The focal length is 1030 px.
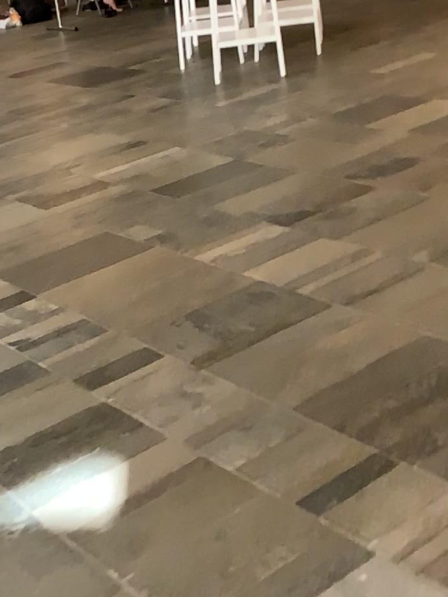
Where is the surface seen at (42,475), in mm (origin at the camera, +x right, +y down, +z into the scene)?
(-482, 468, 2758)

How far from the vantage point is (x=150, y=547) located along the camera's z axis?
244cm

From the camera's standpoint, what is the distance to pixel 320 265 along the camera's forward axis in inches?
154

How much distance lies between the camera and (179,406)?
3036mm

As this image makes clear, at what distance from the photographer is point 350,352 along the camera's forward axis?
3.24 m

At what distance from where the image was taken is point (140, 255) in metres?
4.20

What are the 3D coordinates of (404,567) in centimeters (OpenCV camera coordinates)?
(38, 57, 230)

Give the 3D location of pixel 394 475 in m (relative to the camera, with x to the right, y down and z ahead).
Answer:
(0.41, 0.43, 2.61)

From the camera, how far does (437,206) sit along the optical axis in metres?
4.31

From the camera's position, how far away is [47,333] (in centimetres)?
359

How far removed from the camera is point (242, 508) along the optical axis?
100 inches

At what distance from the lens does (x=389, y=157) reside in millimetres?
4945
